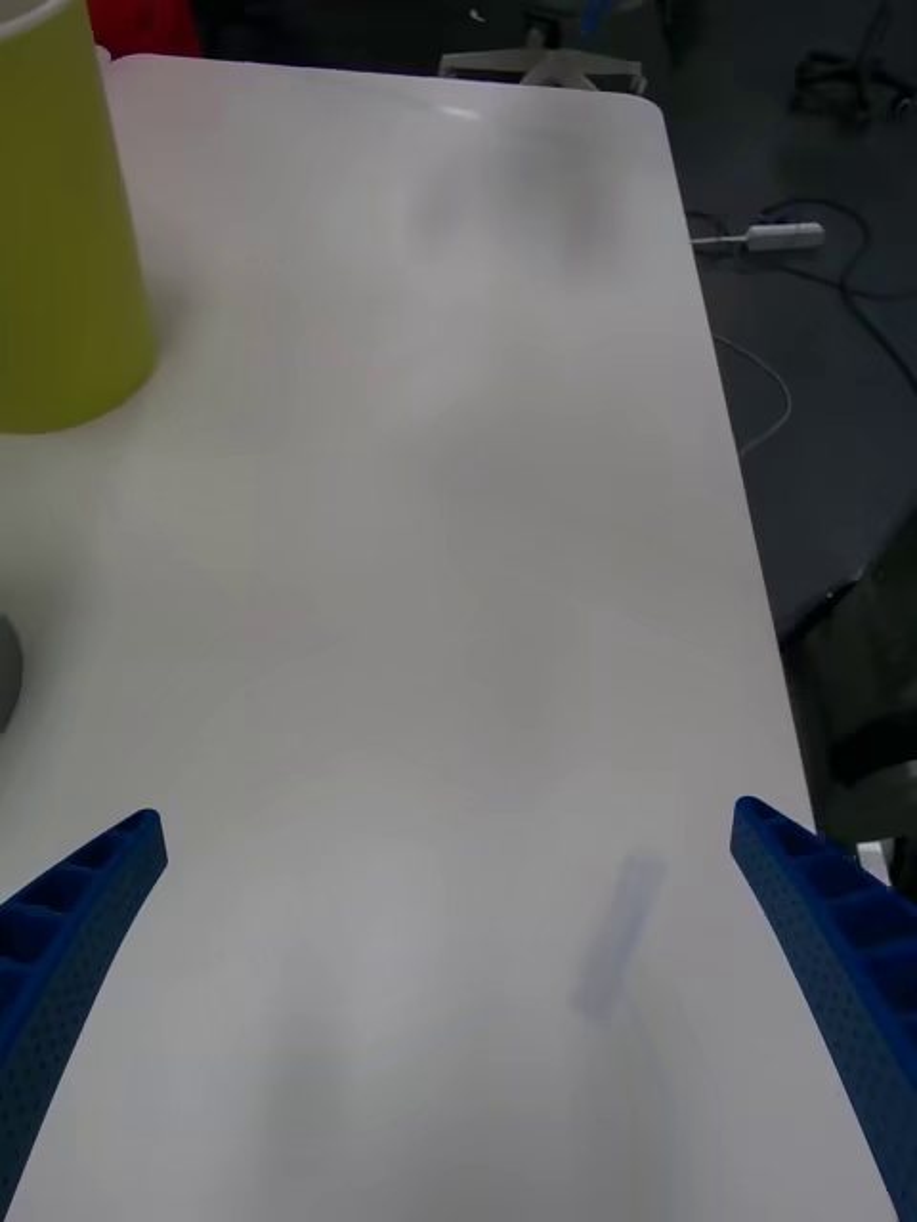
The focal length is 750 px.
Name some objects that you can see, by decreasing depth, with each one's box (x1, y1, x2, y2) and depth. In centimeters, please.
office chair base: [789, 52, 917, 130], 264.9 cm
office chair base: [439, 46, 648, 95], 235.2 cm
black cable: [686, 208, 730, 237], 218.5 cm
white power strip: [692, 221, 825, 252], 208.5 cm
black cable: [760, 197, 917, 395], 202.9 cm
yellow-green cup: [0, 0, 155, 433], 45.7 cm

